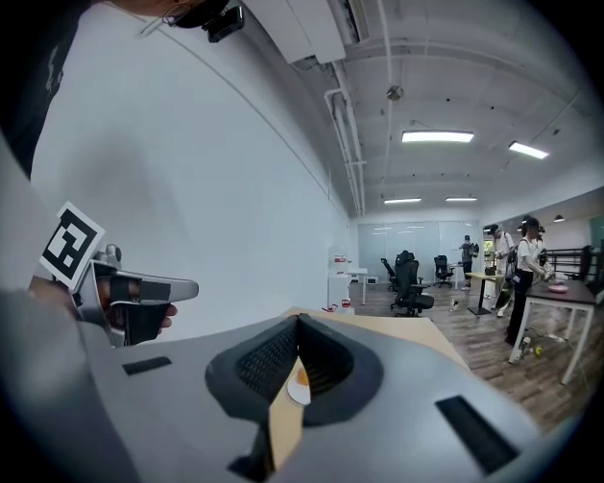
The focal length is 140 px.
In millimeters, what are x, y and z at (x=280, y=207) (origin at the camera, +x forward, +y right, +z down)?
(1000, -149, -237)

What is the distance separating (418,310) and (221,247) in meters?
2.71

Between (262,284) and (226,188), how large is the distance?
1.782ft

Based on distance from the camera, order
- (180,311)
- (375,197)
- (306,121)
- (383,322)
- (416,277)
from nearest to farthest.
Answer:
(180,311), (383,322), (306,121), (416,277), (375,197)

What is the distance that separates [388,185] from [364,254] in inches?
98.91

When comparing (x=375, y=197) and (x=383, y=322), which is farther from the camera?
(x=375, y=197)

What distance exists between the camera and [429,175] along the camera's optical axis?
3.40 meters

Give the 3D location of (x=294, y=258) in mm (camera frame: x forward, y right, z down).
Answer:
(1172, -63, 141)

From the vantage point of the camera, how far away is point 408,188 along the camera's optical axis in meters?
4.12

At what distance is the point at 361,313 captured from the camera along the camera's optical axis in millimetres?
2458

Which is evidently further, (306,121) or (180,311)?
(306,121)

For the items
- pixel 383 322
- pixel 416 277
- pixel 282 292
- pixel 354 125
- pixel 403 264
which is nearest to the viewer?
pixel 383 322

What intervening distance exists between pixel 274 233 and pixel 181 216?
0.57 meters

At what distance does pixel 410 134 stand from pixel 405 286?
2.13 meters

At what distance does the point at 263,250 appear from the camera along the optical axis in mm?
824

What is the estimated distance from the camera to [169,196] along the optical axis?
362mm

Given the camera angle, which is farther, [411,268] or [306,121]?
[411,268]

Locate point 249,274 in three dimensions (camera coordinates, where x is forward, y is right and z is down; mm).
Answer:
(708, -270, 167)

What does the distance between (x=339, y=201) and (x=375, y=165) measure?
1.70 m

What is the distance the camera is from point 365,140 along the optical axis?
2.56 meters

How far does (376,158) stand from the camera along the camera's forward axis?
10.358 feet

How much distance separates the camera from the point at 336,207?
2.82m

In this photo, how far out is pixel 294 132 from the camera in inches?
48.36
